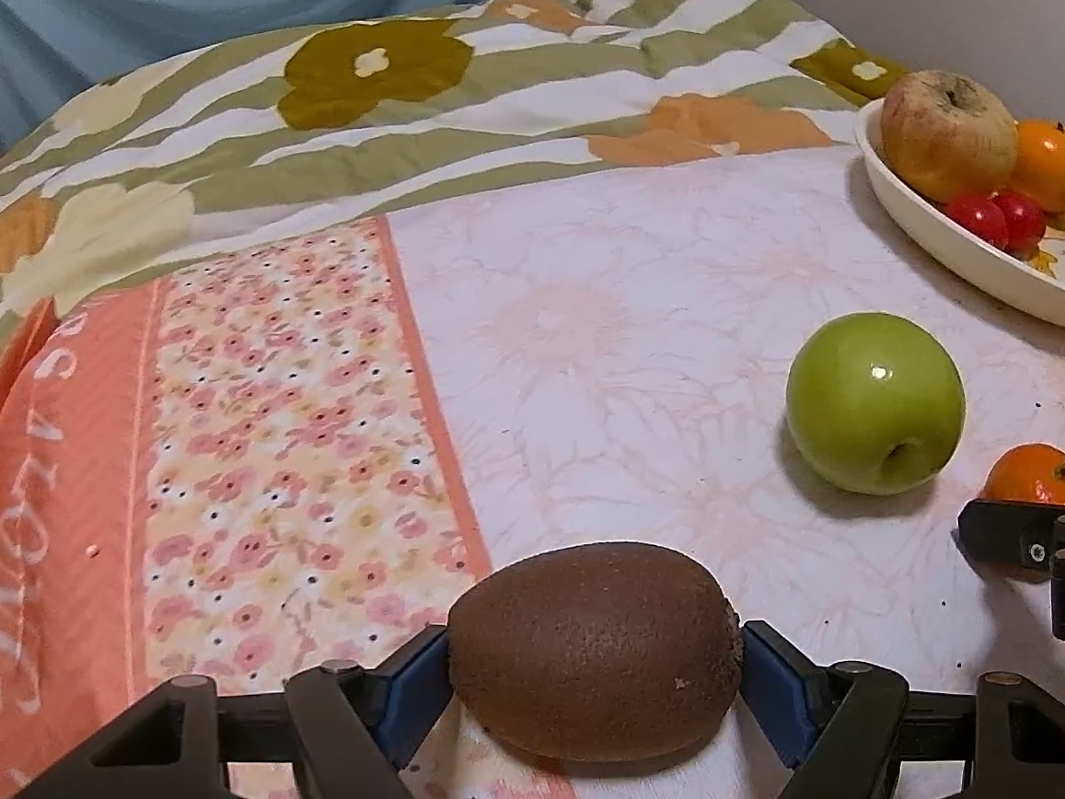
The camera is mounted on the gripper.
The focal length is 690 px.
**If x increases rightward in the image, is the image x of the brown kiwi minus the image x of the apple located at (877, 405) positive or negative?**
negative

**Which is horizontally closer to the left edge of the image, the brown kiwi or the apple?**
the brown kiwi

